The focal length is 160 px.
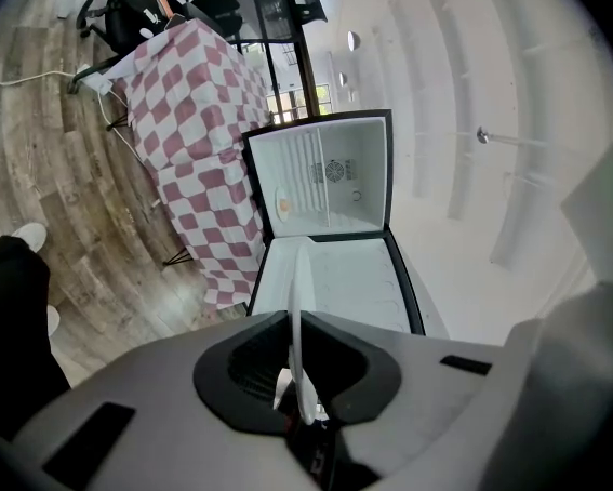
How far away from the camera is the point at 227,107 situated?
36.3 cm

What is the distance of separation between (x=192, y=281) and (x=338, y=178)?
1.162m

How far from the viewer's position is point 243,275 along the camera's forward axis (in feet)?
2.067

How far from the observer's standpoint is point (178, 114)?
301mm

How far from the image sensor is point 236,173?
435mm

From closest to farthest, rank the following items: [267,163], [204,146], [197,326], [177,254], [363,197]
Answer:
1. [204,146]
2. [267,163]
3. [363,197]
4. [177,254]
5. [197,326]

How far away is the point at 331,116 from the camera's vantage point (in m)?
0.378

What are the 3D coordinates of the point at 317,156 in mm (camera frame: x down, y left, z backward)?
(-372, -50, -625)

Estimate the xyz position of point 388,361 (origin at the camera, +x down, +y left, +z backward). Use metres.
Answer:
(0.045, -0.032, -0.053)

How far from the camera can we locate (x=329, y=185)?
69.1 centimetres

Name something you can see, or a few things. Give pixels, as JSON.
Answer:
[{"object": "plate", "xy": [298, 304]}]

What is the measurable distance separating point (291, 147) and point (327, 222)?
0.348m

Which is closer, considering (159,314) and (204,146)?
(204,146)

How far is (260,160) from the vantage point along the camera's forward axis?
484 mm

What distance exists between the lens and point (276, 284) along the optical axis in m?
0.473

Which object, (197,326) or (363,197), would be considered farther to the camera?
(197,326)

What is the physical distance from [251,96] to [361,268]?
80.3 cm

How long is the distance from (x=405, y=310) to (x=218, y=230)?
0.610 metres
